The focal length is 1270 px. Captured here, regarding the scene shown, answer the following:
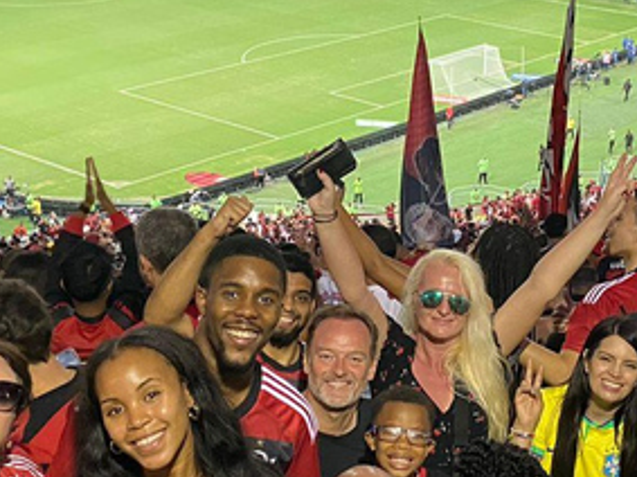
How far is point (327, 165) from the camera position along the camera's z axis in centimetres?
540

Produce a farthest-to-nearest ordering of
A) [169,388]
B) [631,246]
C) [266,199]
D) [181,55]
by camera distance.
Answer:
[181,55] > [266,199] > [631,246] > [169,388]

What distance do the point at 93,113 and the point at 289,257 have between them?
103ft

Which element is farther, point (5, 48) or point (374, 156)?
point (5, 48)

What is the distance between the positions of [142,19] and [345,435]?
142 ft

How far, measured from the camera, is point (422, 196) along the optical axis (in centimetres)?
1172

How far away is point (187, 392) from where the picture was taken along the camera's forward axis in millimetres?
3501

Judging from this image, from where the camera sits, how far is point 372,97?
3721 centimetres

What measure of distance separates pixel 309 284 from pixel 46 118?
1242 inches

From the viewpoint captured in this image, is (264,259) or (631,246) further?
(631,246)

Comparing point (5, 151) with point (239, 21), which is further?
point (239, 21)

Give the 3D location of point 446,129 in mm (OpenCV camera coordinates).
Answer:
(3466, -2922, 34258)

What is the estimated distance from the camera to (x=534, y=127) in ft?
112

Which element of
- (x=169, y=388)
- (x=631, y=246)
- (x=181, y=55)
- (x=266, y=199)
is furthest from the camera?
(x=181, y=55)

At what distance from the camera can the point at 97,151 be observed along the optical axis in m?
32.8

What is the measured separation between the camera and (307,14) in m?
46.9

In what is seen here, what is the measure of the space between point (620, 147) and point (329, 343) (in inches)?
1127

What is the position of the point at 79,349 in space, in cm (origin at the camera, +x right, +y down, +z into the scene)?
(-112, 53, 607)

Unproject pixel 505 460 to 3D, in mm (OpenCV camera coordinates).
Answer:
(517, 613, 3462)

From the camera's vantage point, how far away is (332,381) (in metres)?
4.36

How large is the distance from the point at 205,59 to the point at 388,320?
36.7 metres

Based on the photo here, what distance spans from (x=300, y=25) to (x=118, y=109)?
1081 cm

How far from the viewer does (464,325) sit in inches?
188
